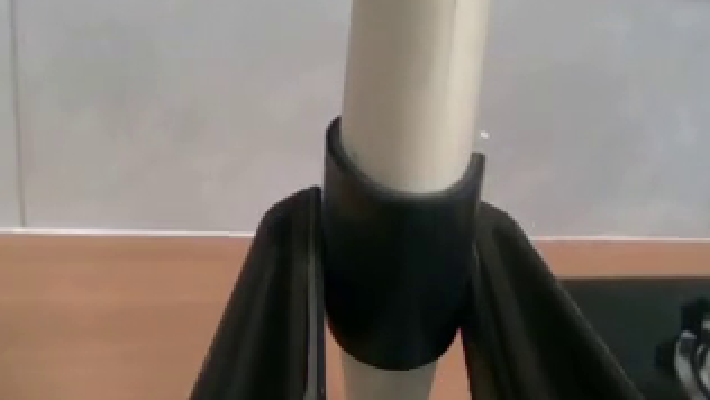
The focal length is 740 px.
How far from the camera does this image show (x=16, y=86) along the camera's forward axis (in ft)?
2.031

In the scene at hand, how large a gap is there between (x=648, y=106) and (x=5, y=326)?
0.640 meters

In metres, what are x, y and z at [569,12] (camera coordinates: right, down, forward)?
(0.197, -0.172, 0.691)

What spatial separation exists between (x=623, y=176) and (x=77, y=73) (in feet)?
1.848

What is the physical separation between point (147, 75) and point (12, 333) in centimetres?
24.7

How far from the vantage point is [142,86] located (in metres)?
0.652

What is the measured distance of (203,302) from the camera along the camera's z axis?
628 mm

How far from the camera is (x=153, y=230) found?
2.391 feet

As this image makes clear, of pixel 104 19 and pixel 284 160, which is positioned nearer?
pixel 104 19

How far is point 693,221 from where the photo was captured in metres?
0.840

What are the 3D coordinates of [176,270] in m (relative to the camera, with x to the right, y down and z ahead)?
(-0.161, 0.064, 0.653)

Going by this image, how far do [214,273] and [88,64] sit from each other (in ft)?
0.690

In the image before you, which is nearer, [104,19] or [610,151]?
[104,19]

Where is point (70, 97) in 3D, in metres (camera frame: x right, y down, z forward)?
(-0.248, -0.089, 0.639)

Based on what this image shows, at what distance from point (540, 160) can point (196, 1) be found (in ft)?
1.260

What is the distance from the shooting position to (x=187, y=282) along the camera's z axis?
644 mm

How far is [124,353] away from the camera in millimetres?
557

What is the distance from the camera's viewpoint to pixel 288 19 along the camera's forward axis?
2.134 feet

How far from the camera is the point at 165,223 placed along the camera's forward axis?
727mm

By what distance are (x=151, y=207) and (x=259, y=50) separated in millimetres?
194
